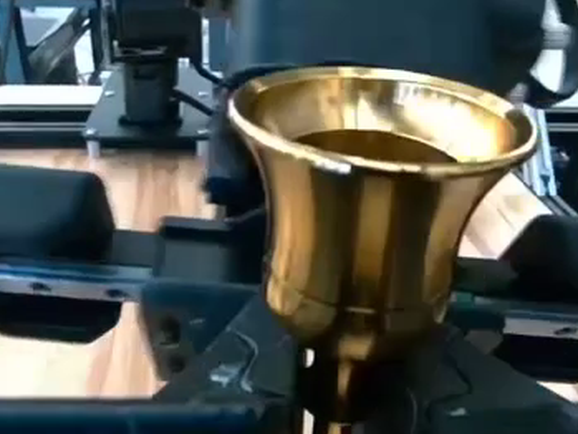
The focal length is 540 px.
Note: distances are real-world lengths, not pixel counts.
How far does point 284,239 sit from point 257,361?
0.054ft

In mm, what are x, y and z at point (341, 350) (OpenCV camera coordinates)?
(7, 19, 76)

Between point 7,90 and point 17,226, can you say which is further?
point 7,90

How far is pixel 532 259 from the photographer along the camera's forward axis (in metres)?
0.13

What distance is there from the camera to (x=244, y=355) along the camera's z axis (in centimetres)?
6.9

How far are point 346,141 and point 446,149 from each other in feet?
0.05

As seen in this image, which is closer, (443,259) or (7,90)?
(443,259)

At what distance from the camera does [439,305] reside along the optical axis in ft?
0.25

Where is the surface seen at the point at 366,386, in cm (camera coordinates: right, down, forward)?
(1.1, 2.4, 7.7)

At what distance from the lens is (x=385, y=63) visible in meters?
0.10

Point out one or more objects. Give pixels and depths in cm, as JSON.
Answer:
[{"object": "cup", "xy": [358, 244], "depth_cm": 6.6}]

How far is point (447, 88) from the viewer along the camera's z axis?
8.6 centimetres

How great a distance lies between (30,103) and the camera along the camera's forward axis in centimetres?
60.8

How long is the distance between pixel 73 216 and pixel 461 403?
3.85 inches

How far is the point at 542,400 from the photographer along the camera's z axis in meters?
0.06

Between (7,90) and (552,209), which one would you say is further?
(7,90)

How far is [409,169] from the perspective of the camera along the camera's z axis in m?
0.06

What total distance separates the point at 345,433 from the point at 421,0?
8.0 cm
